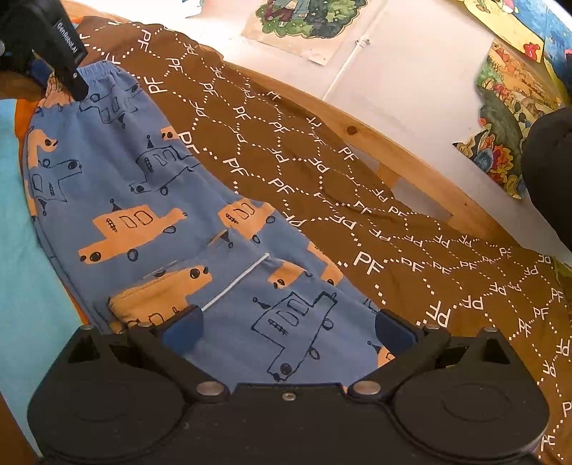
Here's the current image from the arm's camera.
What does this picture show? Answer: A blue cloth printed with orange and blue vehicles lies bunched up near black gripper fingers, with a brown patterned cover and colourful pictures on a pale wall behind it.
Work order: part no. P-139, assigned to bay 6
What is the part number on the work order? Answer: P-139
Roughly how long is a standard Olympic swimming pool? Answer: 50 metres
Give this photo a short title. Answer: Gripper by vehicle-print fabric
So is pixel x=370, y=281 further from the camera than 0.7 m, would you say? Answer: no
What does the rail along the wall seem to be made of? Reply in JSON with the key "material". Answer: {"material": "wood"}
